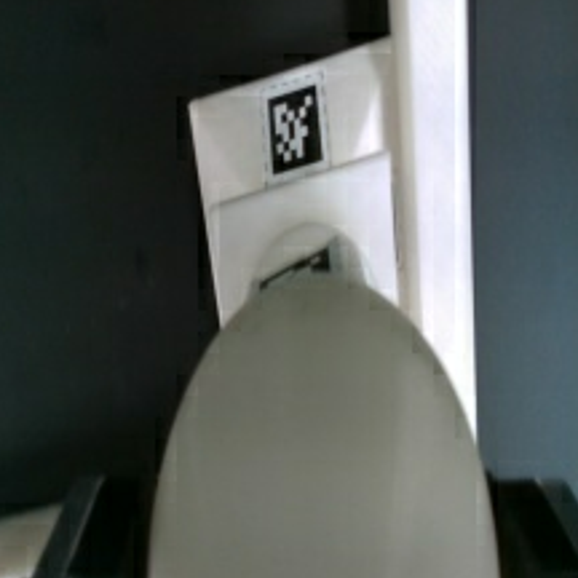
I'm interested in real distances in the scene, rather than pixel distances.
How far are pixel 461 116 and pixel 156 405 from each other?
15.5 centimetres

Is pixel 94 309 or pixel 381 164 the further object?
pixel 94 309

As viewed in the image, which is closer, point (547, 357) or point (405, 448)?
point (405, 448)

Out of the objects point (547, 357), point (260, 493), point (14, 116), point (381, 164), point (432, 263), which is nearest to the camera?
point (260, 493)

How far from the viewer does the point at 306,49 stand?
17.8 centimetres

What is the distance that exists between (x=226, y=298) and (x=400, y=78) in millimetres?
84

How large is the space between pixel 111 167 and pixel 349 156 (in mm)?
105

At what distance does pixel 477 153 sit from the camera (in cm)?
18.7

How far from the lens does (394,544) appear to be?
6.6 centimetres

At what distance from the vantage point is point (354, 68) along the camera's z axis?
0.167m

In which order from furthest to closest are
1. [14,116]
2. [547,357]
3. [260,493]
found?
[547,357] → [14,116] → [260,493]

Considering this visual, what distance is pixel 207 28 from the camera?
0.177 m

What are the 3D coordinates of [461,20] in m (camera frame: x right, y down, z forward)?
(0.059, -0.052, 0.146)

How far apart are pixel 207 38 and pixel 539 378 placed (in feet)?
0.588

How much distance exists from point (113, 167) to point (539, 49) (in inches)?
7.30

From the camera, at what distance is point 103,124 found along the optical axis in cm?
18.4

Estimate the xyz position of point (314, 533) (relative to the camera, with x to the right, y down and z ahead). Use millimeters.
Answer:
(4, 22, 66)

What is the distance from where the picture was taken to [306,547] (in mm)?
66

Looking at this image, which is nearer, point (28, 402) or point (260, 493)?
point (260, 493)

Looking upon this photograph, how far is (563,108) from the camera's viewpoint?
183 millimetres

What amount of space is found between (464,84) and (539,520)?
9.8 centimetres

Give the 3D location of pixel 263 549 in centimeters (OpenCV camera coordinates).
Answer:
(-0.4, 2.3, 6.6)

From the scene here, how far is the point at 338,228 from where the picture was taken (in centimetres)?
12.8
